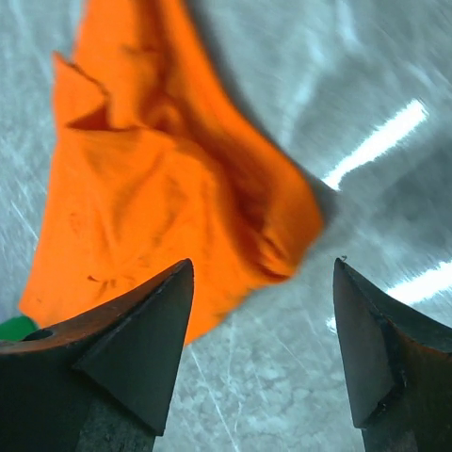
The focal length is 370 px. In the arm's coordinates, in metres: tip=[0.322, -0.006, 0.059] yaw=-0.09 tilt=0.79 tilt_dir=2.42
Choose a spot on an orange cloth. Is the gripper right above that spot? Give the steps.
Orange cloth: at (164, 178)
Spot straight below the gripper: (286, 254)
Error right in the image ≈ -0.091 m
Error up in the image ≈ 0.014 m
Image right, in the arm's axes = (cos(yaw), sin(yaw)) = (cos(-0.09), sin(-0.09)) = (0.996, -0.090)
Image up, in the arm's axes = (-sin(yaw), cos(yaw)) = (0.090, 0.996)
Move = error right × image right + error up × image up = -0.091 × (0.996, -0.090) + 0.014 × (0.090, 0.996) = (-0.089, 0.022) m
Target = tip + move = (0.322, -0.006) + (-0.089, 0.022) = (0.233, 0.016) m
Length of the move = √((-0.089)² + 0.022²) = 0.092 m
Lined up (within 0.02 m)? 0.092 ≥ 0.02, so no
